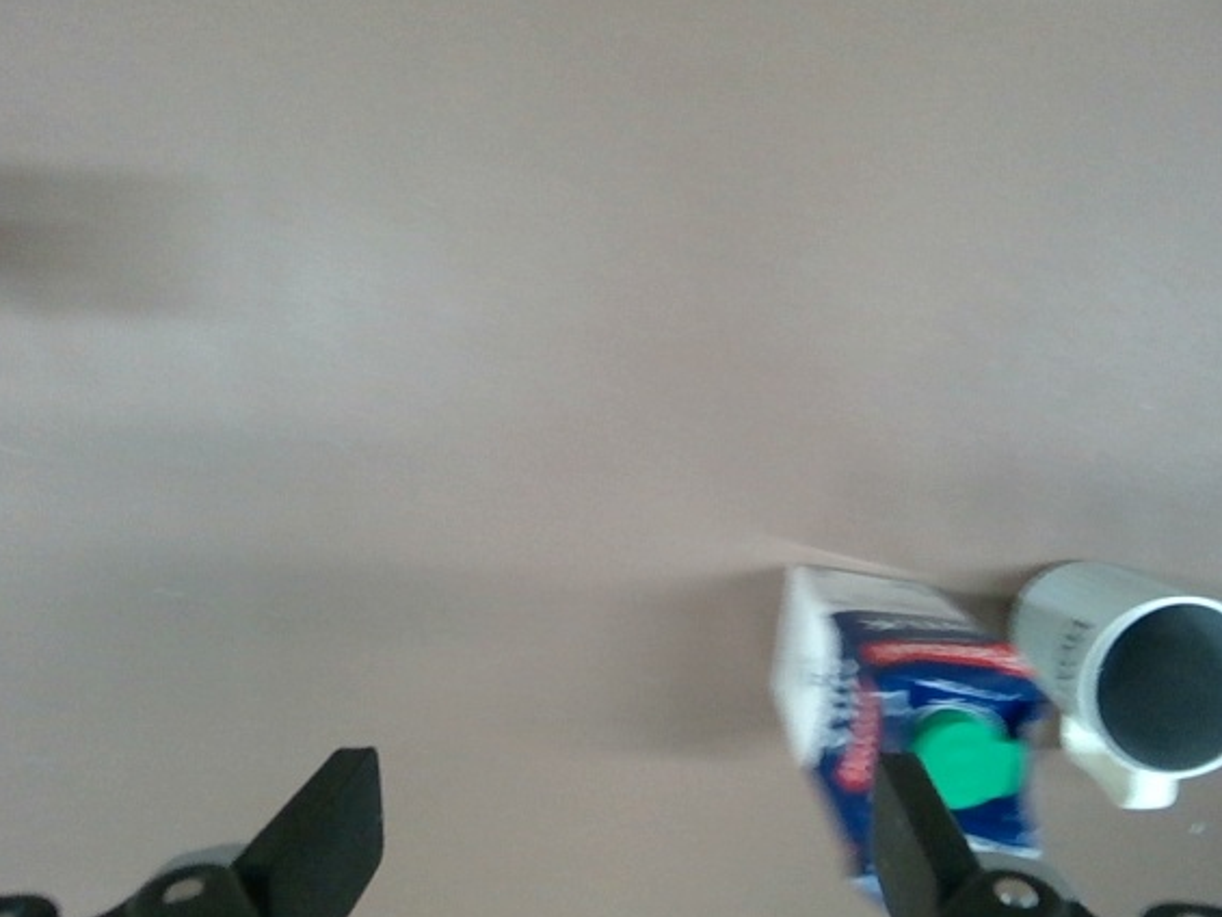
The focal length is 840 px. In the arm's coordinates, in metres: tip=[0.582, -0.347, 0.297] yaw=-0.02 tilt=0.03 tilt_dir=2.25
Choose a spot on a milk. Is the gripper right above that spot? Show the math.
Milk: at (922, 714)
Going straight down, the gripper lands at: (671, 563)
Gap right in the image ≈ 0.086 m
Gap up in the image ≈ -0.021 m
Image right, in the arm's axes = (cos(yaw), sin(yaw)) = (cos(-0.02), sin(-0.02)) = (1.000, -0.020)
Image up, in the arm's axes = (-sin(yaw), cos(yaw)) = (0.020, 1.000)
Move = gap right * image right + gap up * image up = 0.086 * (1.000, -0.020) + (-0.021) * (0.020, 1.000) = (0.086, -0.023) m
Goal = tip + move = (0.582, -0.347) + (0.086, -0.023) = (0.668, -0.370) m
Length of the move = sqrt(0.086^2 + (-0.023)^2) = 0.089 m
Lined up (within 0.02 m)? 0.089 >= 0.02, so no
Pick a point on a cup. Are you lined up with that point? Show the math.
Cup: at (1160, 673)
Going straight down, the gripper lands at: (671, 563)
Gap right in the image ≈ 0.250 m
Gap up in the image ≈ -0.057 m
Image right, in the arm's axes = (cos(yaw), sin(yaw)) = (cos(-0.02), sin(-0.02)) = (1.000, -0.020)
Image up, in the arm's axes = (-sin(yaw), cos(yaw)) = (0.020, 1.000)
Move = gap right * image right + gap up * image up = 0.250 * (1.000, -0.020) + (-0.057) * (0.020, 1.000) = (0.249, -0.062) m
Goal = tip + move = (0.582, -0.347) + (0.249, -0.062) = (0.831, -0.409) m
Length of the move = sqrt(0.249^2 + (-0.062)^2) = 0.257 m
Lined up (within 0.02 m)? 0.257 >= 0.02, so no
